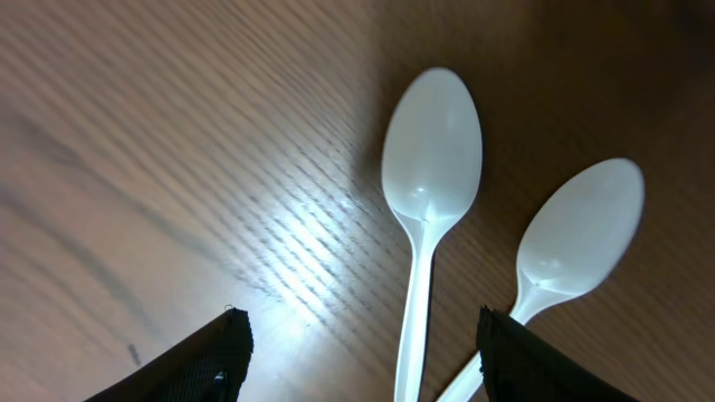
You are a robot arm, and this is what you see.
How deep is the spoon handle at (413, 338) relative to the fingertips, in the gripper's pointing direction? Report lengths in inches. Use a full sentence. The fingertips would come level with the spoon handle at (413, 338) after a forward move of 1.9 in.
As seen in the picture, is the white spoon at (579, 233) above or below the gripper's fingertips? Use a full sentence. In the picture, the white spoon at (579, 233) is above the gripper's fingertips.
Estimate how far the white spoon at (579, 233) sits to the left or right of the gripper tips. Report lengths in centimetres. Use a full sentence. The side offset from the fingertips to the white spoon at (579, 233) works out to 8.6 cm to the right.
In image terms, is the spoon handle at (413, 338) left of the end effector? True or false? false
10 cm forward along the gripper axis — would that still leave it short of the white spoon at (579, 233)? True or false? false
